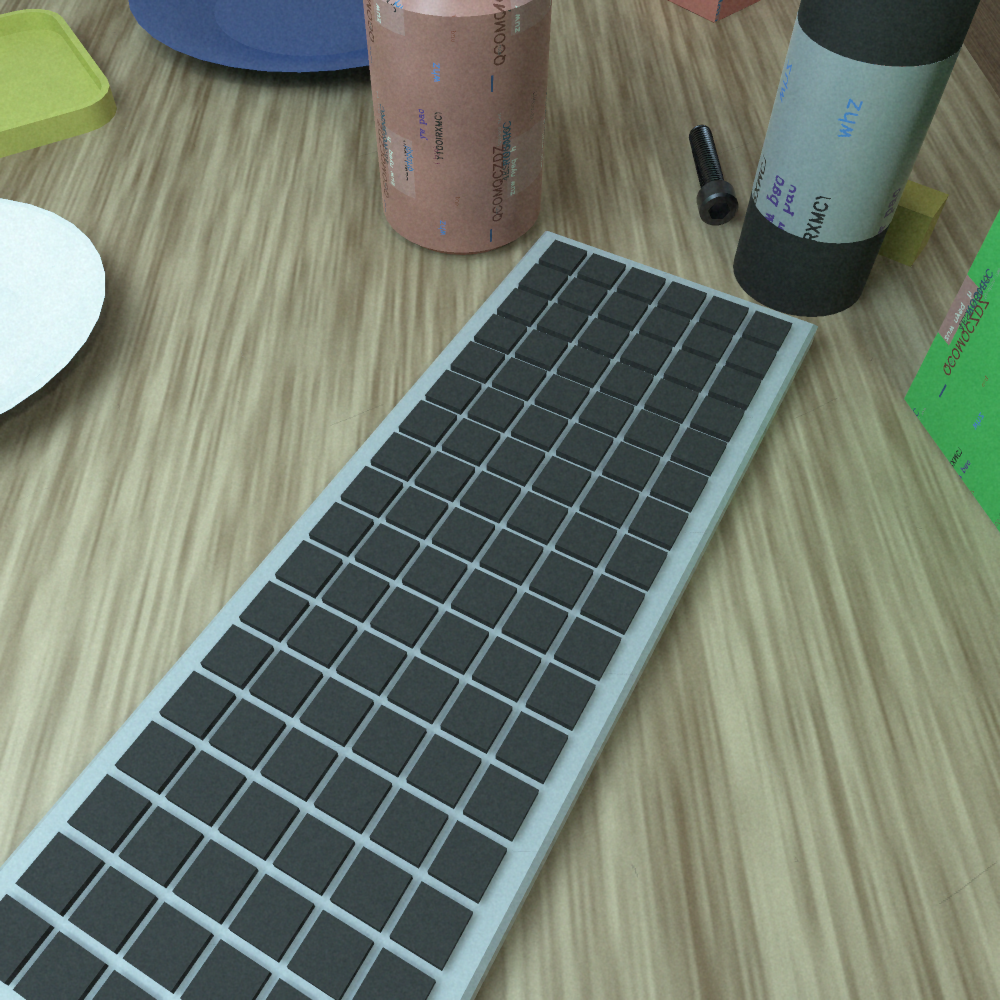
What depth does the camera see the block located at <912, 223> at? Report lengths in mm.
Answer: 432
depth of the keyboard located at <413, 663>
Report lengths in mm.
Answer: 298
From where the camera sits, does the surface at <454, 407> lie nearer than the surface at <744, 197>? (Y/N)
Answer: Y
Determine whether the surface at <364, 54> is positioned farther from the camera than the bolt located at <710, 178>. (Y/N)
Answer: Y
